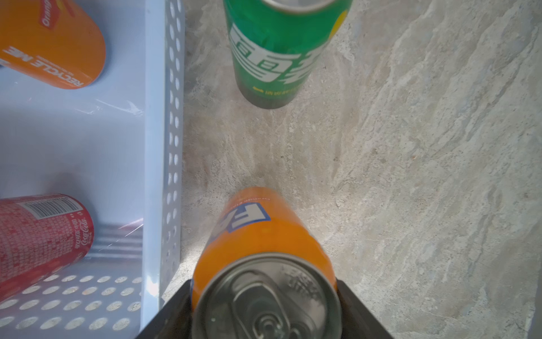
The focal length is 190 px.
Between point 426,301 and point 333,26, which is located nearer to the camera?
point 333,26

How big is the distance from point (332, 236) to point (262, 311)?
0.506ft

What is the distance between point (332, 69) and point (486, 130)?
0.591 feet

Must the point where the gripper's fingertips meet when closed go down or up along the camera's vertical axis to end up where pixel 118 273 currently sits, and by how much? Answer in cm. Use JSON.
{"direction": "down", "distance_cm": 3.1}

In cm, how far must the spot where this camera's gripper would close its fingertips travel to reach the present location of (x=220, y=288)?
3.3

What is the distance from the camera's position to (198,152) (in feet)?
0.62

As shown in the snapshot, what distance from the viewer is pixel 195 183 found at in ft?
0.63

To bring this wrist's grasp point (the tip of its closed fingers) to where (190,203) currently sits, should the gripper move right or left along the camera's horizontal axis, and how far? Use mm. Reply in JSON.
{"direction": "left", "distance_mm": 73}

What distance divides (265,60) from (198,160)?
11.7cm

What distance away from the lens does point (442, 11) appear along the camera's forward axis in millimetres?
194

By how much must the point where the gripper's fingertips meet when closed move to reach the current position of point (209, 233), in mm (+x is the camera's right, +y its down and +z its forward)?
(-55, 0, 100)

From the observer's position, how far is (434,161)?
205 millimetres

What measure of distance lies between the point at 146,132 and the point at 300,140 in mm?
137

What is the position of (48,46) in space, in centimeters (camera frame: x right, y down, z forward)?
(-14.4, -8.4, 12.8)

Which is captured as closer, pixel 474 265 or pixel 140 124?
pixel 140 124

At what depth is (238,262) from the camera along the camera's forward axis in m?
0.07

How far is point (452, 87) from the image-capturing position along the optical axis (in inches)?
7.87

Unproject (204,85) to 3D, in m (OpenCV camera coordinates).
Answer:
(-0.056, -0.085, 0.185)

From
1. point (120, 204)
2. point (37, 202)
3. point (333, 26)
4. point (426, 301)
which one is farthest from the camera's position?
point (426, 301)

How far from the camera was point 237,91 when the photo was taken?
18.7cm

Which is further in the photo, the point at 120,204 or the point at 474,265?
the point at 474,265

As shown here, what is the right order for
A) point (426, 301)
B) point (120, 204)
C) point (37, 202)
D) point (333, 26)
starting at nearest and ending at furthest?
point (333, 26) < point (37, 202) < point (120, 204) < point (426, 301)

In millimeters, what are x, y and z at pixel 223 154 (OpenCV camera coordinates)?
(-39, -24, 190)

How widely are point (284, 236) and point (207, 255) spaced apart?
0.03m

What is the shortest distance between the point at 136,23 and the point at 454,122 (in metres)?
0.33

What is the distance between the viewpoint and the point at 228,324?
7.0 centimetres

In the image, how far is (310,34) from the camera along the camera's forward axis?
8.5 cm
